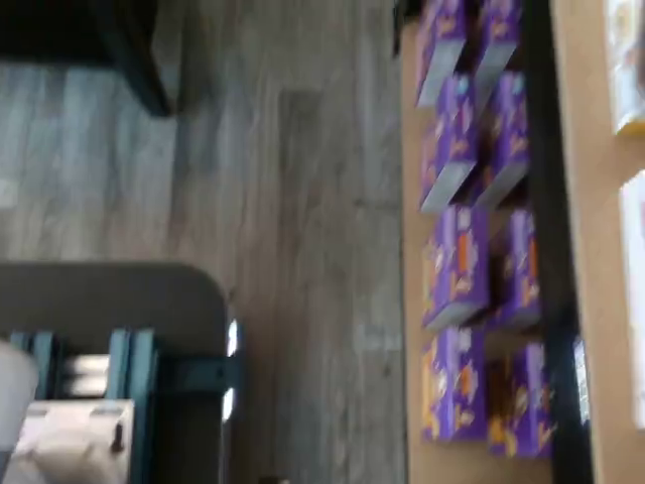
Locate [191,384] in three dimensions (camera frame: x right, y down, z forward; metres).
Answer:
(-0.156, 0.148, 0.685)

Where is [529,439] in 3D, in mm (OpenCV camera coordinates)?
(258, 242, 796)

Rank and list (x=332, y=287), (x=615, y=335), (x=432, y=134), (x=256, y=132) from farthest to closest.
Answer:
(x=256, y=132) → (x=332, y=287) → (x=432, y=134) → (x=615, y=335)

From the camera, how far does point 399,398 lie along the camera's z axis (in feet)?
3.418

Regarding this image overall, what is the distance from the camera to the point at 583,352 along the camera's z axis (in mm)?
353

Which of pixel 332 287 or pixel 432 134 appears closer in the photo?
pixel 432 134

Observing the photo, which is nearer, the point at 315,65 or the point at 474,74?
the point at 474,74

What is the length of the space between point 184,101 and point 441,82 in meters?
0.504

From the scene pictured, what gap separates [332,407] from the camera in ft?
3.391

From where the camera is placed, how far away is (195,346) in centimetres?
71.7

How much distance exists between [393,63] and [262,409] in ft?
2.381

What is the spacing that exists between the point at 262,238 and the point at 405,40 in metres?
0.465

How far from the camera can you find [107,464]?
0.613 m

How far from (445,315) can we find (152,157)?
63.7 centimetres

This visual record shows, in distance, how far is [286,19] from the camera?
4.141 ft

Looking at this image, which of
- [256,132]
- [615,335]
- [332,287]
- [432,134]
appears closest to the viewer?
[615,335]

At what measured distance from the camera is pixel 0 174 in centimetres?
113.9

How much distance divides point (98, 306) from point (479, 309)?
497mm

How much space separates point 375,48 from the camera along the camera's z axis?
4.095ft

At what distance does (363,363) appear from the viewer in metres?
1.058

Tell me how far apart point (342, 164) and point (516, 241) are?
42.1 cm

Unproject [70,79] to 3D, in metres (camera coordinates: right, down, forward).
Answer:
(-0.514, -0.341, 1.205)
